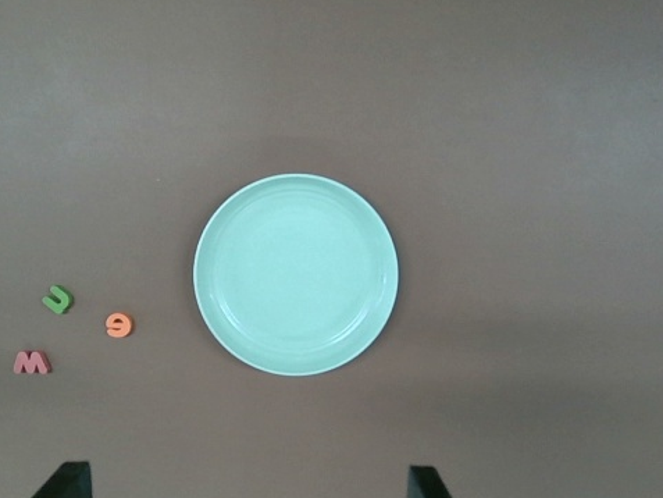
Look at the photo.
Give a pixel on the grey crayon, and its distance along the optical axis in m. I don't see any grey crayon in this image.
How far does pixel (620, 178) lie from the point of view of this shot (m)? approximately 0.556 meters
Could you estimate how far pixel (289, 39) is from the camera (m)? approximately 0.522 meters
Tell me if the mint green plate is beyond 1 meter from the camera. no
